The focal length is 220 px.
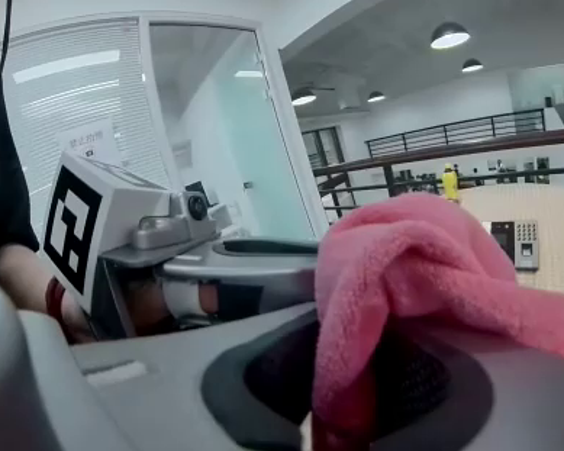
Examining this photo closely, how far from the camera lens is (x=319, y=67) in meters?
5.441

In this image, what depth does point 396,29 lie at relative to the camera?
12.323 ft

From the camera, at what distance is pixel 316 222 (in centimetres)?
241.4

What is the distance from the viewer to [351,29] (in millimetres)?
3893

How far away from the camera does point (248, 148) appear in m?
2.687

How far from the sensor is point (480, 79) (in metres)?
4.204

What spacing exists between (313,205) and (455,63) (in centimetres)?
708.7

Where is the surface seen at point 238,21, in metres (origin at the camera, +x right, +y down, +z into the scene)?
(-0.573, -1.908, 1.660)

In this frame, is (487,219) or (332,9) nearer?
(487,219)

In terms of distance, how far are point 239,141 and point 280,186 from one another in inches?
34.51

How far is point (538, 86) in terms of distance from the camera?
2.836 m

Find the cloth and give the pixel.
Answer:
(425, 276)

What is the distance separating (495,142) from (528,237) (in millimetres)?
987

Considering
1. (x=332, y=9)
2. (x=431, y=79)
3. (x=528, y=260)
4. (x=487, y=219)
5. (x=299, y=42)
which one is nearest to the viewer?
(x=528, y=260)

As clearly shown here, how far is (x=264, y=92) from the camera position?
2.043 metres

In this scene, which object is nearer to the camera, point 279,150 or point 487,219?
point 487,219

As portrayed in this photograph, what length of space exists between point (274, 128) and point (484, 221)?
6.660ft

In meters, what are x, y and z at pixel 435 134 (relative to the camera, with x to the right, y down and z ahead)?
(5.570, -3.388, 6.285)
